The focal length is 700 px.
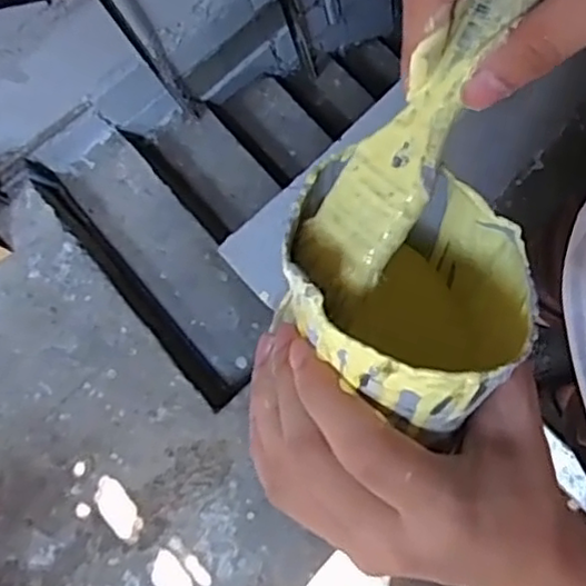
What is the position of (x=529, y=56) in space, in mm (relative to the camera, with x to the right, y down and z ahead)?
(78, -78, 211)

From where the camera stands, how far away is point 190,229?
239.6cm

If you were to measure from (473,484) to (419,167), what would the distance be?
11.2cm

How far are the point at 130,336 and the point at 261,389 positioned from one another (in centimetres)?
195.6

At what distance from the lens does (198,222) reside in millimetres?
2419

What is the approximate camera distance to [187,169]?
2.644m

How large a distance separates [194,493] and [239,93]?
4.789ft

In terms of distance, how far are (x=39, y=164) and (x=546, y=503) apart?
2372 millimetres

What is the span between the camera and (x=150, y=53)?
7.622ft

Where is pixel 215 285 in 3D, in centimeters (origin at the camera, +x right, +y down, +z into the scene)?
(-22.9, -4.8, 236.0)

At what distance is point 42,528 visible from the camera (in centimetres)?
214.5

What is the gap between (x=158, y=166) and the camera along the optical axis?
8.354 ft

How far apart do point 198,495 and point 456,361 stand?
6.198 feet

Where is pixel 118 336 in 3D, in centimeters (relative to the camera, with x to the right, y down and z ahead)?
(-47.4, 9.4, 220.1)

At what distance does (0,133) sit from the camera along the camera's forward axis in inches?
88.38

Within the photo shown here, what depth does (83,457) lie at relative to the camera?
2.160m

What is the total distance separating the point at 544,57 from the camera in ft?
0.688
